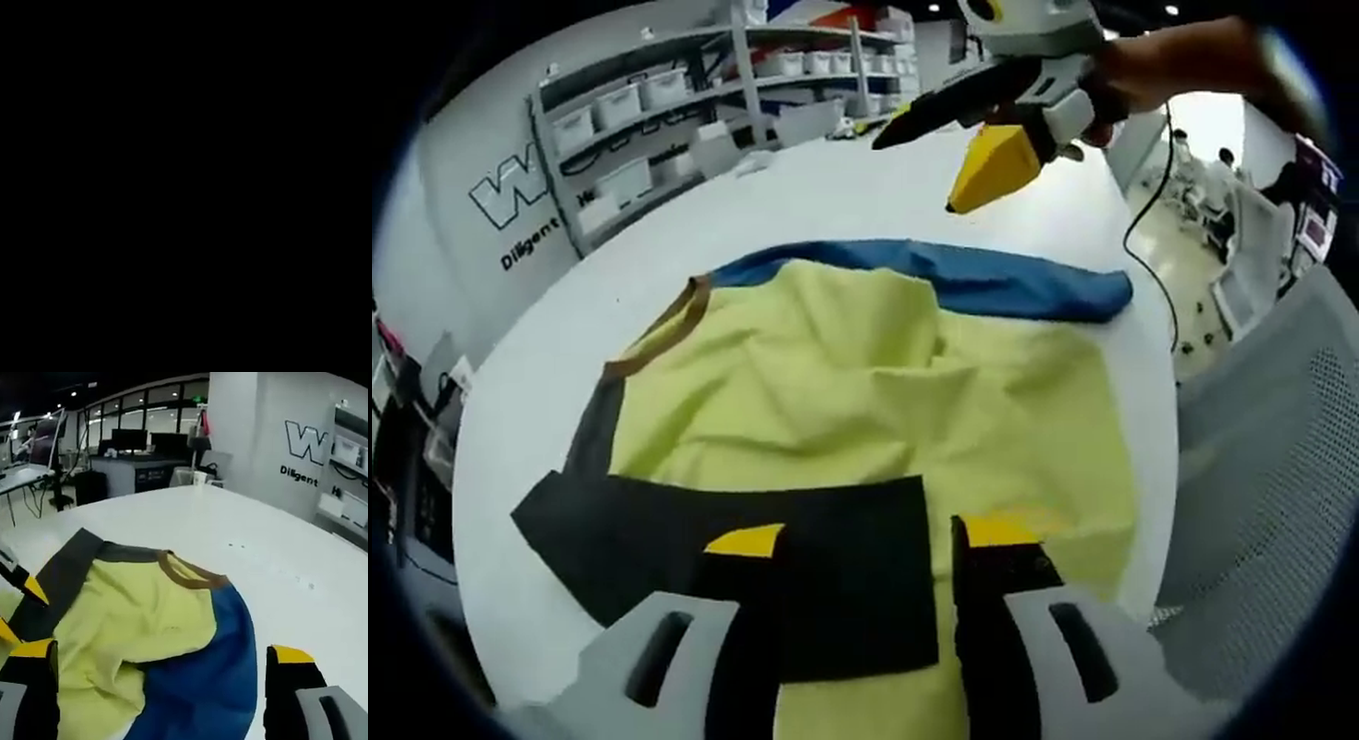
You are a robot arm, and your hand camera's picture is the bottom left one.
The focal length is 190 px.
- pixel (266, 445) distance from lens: 2104 millimeters
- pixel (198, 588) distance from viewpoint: 317 millimeters
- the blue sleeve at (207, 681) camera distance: 183 millimeters
